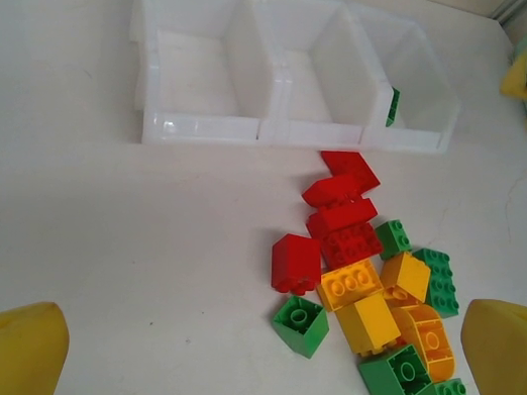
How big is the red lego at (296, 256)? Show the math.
True size: about 4.9 cm
Endpoints: (296, 235), (296, 294)
Size in pixels = 294 - 235 = 59 px
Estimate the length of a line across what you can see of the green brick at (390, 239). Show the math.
True size: about 3.0 cm
Endpoints: (385, 223), (396, 253)
Size in pixels = sqrt((396 - 385)^2 + (253 - 223)^2) = 32 px
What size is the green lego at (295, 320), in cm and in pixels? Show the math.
True size: about 4.1 cm
Endpoints: (280, 310), (323, 339)
Size in pixels = sqrt((323 - 280)^2 + (339 - 310)^2) = 52 px
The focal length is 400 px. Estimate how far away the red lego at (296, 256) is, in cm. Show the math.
Depth = focal length * true size / size in pixels = 400 * 4.9 / 59 = 33.2 cm
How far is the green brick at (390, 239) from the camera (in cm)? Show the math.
Depth = focal length * true size / size in pixels = 400 * 3.0 / 32 = 37.5 cm
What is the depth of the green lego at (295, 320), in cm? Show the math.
Depth = focal length * true size / size in pixels = 400 * 4.1 / 52 = 31.5 cm
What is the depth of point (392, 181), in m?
0.462
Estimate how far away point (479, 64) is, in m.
0.704
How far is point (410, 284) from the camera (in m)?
0.358
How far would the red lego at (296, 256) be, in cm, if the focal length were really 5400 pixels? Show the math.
Depth = focal length * true size / size in pixels = 5400 * 4.9 / 59 = 448.5 cm
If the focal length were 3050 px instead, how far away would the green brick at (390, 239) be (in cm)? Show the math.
Depth = focal length * true size / size in pixels = 3050 * 3.0 / 32 = 285.9 cm
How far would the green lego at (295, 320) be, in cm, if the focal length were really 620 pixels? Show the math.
Depth = focal length * true size / size in pixels = 620 * 4.1 / 52 = 48.9 cm
